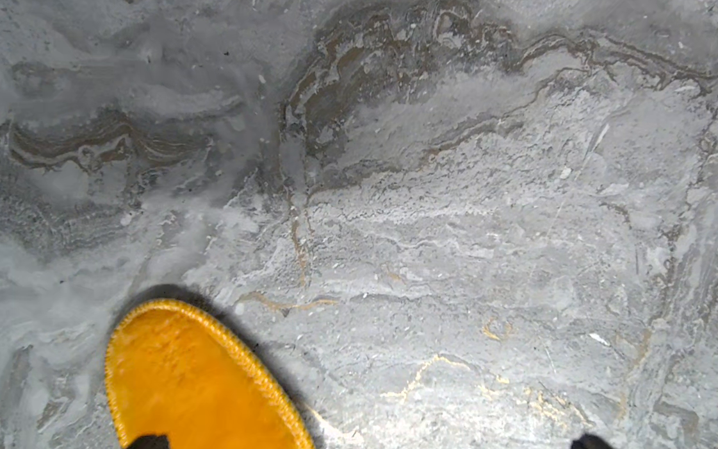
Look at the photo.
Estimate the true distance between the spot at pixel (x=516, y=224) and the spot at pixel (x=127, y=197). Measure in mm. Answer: They're about 180 mm apart.
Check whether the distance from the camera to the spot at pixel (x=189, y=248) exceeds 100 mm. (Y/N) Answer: Y
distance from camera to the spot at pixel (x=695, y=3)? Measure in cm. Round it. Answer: Estimated at 20 cm.
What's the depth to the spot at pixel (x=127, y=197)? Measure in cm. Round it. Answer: 20 cm.
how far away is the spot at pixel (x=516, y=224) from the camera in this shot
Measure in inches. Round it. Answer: I'd say 8 in.
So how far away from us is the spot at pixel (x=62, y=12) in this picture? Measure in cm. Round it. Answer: Looks like 19 cm.
